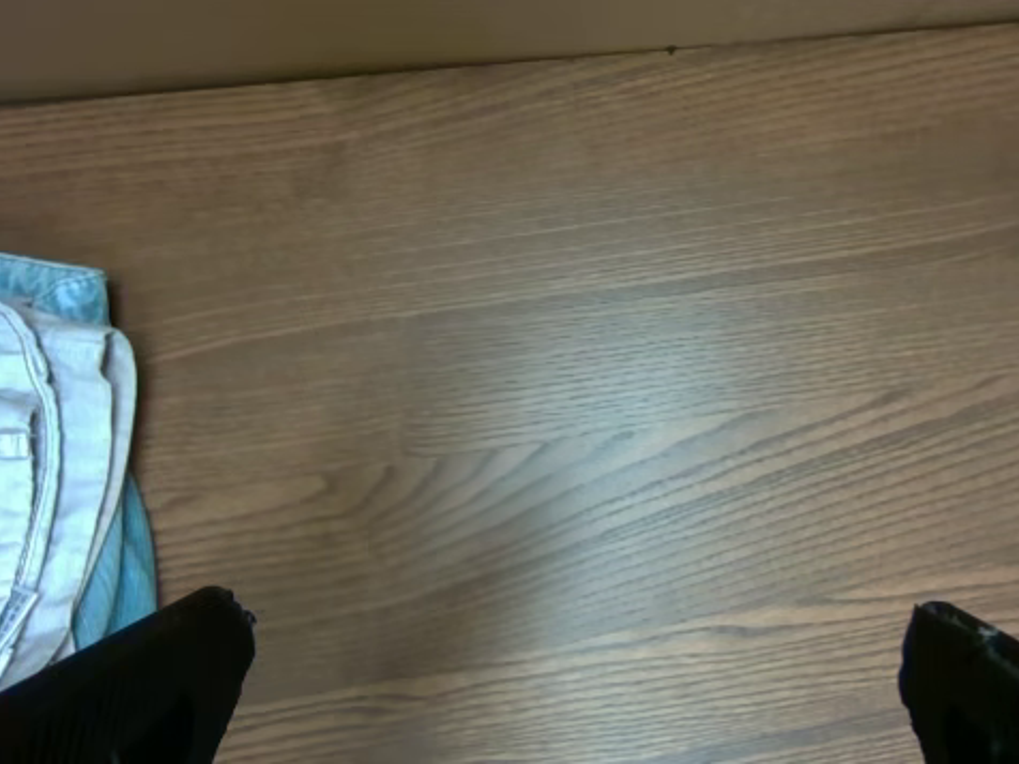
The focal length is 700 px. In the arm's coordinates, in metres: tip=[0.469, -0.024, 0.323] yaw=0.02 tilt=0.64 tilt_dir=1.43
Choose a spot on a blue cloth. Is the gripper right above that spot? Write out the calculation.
Blue cloth: at (63, 289)
Where the gripper would land: (508, 533)
Error right in the picture ≈ -0.244 m
Error up in the picture ≈ 0.127 m
Picture right, in the arm's axes = (cos(yaw), sin(yaw)) = (cos(0.02), sin(0.02)) = (1.000, 0.020)
Picture up, in the arm's axes = (-sin(yaw), cos(yaw)) = (-0.020, 1.000)
Move = error right * picture right + error up * picture up = -0.244 * (1.000, 0.020) + 0.127 * (-0.020, 1.000) = (-0.247, 0.122) m
Goal = tip + move = (0.469, -0.024) + (-0.247, 0.122) = (0.222, 0.098) m
Length of the move = sqrt((-0.247)^2 + 0.122^2) = 0.275 m
Lined up (within 0.02 m)? 0.275 >= 0.02, so no
